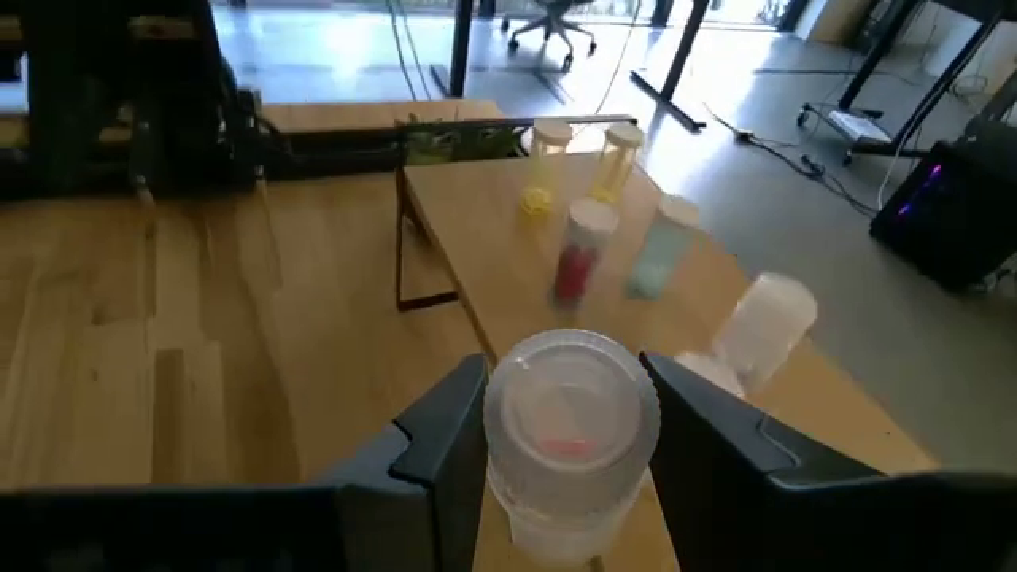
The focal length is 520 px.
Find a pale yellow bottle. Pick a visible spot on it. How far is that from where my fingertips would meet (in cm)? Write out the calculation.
Where the fingertips would meet: at (569, 375), depth ≈ 10.9 cm
Pale yellow bottle: at (552, 132), depth ≈ 32.5 cm
Forward = object depth - fingertip depth = 32.5 - 10.9 = 21.6 cm
Right of the fingertips ≈ 1.0 cm
Down from the fingertips ≈ -11.6 cm
Straight-line distance = √(forward² + right² + down²) = √(21.6² + 1.0² + (-11.6)²) = 24.5 cm
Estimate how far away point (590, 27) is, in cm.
380.5
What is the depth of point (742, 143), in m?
2.918
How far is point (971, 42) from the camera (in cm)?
246.7
